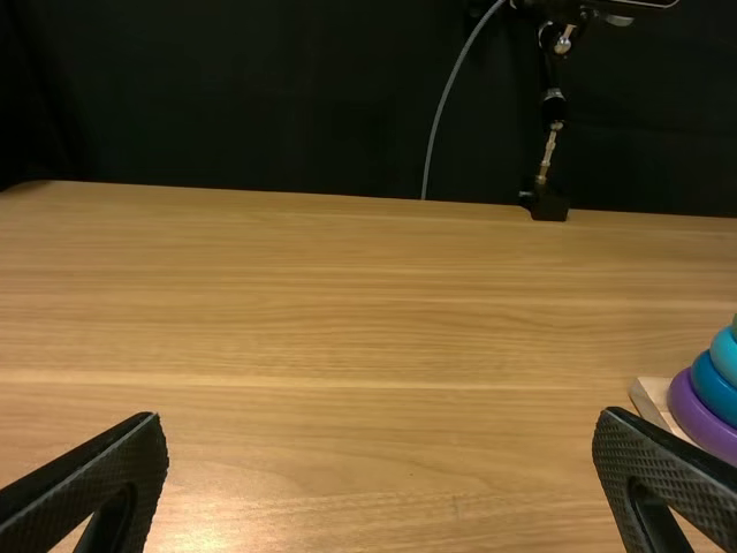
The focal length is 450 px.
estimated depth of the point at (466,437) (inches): 10.9
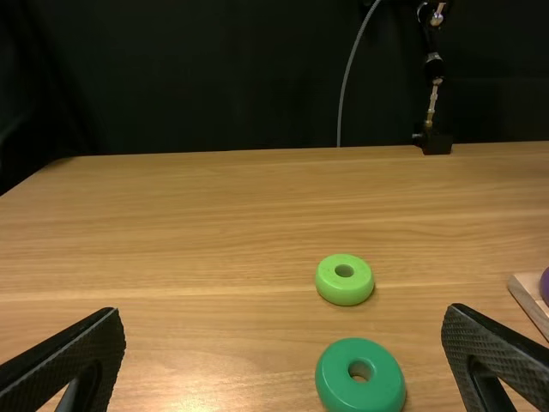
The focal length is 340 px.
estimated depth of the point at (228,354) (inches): 9.9
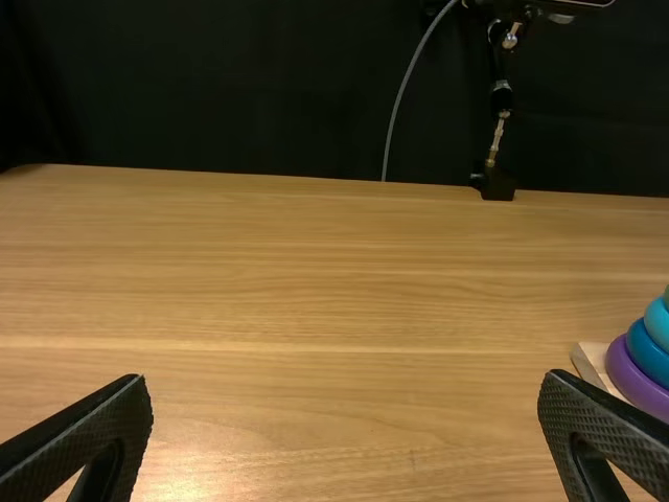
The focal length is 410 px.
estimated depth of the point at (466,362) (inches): 12.1
